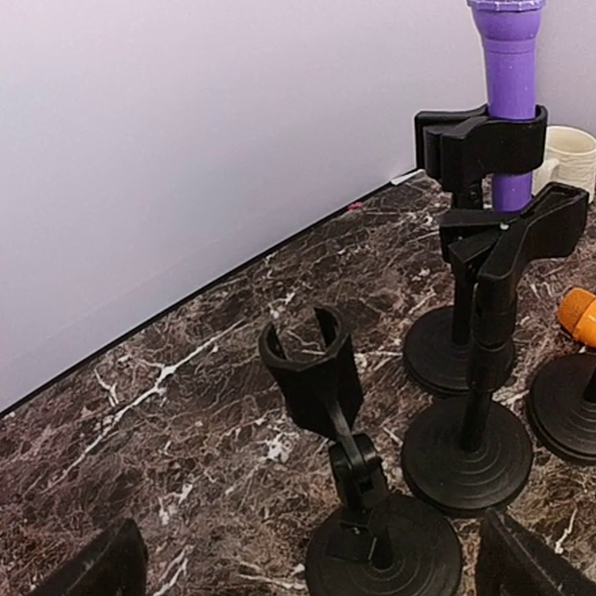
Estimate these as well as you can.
In the photo, the orange microphone at pixel (x=587, y=316) is found to the right of the gripper.
Looking down the gripper's axis, the fingertips are behind the purple microphone at pixel (x=505, y=2) by 8 inches.
The horizontal and vertical correction to target the purple microphone at pixel (x=505, y=2) is 4 inches right and 6 inches up.
In the gripper's forward direction, the gap from the tips to the orange microphone at pixel (x=587, y=316) measures 11 inches.
